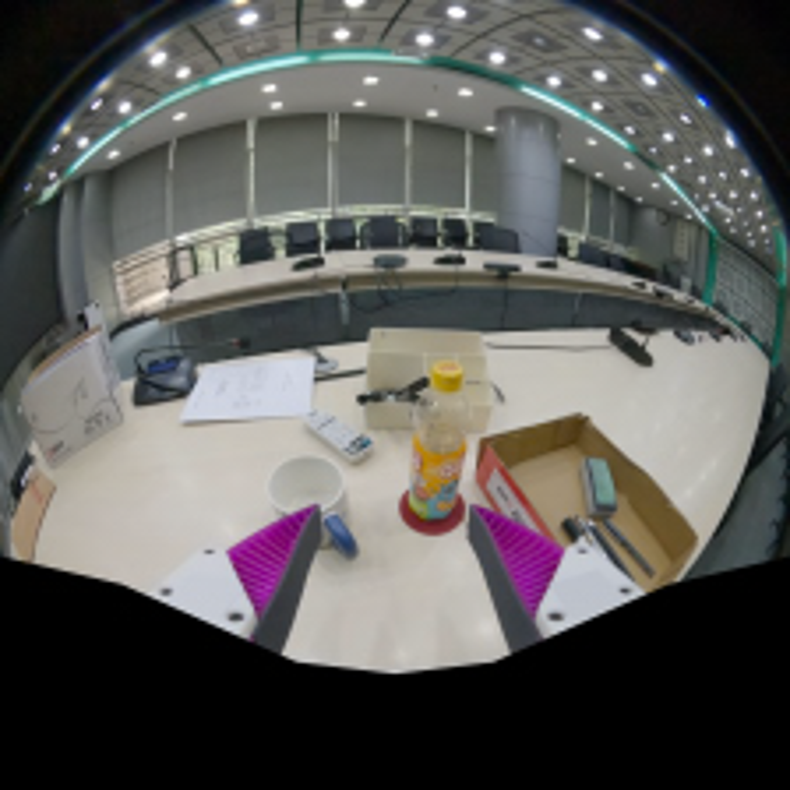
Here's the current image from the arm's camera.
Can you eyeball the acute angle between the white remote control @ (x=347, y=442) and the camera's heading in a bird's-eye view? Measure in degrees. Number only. 52
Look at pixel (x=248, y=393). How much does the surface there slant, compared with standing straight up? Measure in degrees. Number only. 87
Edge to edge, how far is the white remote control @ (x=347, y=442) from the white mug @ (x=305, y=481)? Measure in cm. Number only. 6.9
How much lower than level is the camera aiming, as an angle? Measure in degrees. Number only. 34
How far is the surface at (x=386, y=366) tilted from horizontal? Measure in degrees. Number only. 64
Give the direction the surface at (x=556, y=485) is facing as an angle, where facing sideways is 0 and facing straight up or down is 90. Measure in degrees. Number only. 90
